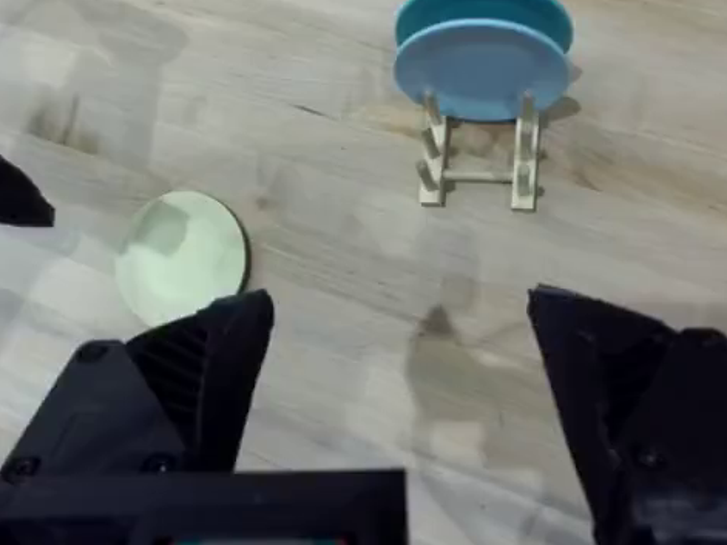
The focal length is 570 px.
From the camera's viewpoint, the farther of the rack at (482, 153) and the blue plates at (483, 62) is the rack.
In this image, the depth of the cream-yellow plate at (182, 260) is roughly 47.5 centimeters.
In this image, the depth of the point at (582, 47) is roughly 41.1 centimeters.
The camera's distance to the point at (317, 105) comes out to 45.9 centimeters.
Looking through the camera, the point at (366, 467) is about 42.5 centimeters away.
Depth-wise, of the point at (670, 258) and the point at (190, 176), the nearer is the point at (670, 258).
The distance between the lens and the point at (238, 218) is 46.9 centimeters.
